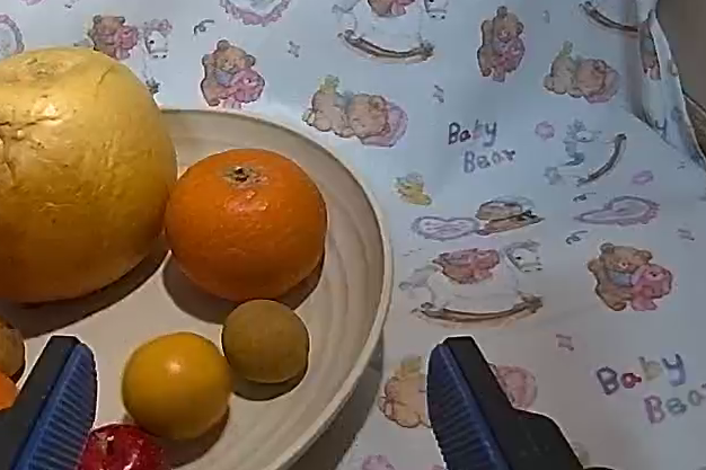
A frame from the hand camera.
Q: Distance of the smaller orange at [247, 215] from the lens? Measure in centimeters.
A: 19.8 centimeters
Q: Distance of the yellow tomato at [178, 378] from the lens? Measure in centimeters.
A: 16.3 centimeters
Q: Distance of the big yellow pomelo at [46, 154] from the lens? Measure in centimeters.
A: 19.1 centimeters
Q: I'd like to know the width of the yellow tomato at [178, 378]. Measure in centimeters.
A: 2.7 centimeters
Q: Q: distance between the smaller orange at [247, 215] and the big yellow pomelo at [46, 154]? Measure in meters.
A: 0.060 meters
